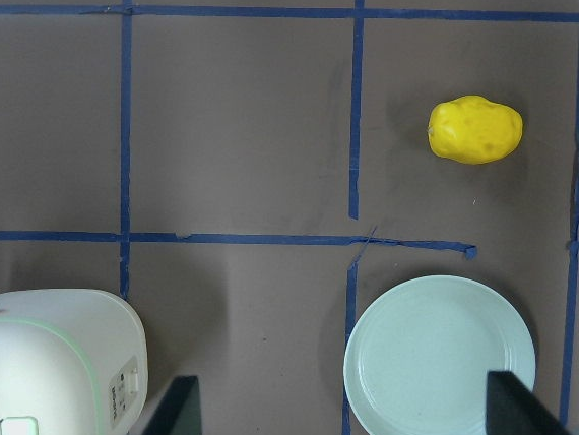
The spot at pixel column 465, row 120 sits 44 cm from the camera.
The spot at pixel column 304, row 236 sits 50 cm from the camera.
The spot at pixel column 316, row 251 sits 50 cm from the camera.
The spot at pixel column 531, row 168 sits 49 cm from the camera.
